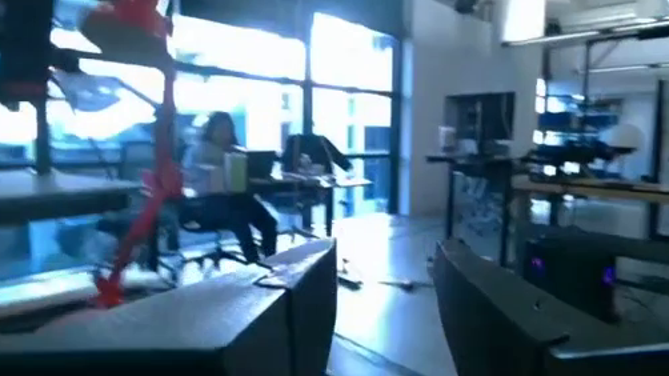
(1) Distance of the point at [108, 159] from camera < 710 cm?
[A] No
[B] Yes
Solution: B
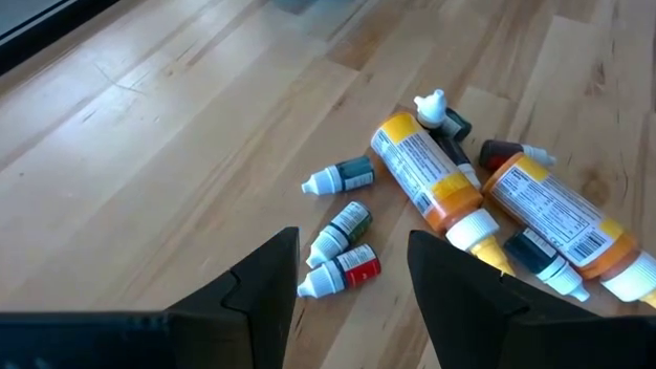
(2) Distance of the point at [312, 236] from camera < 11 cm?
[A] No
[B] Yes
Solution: A
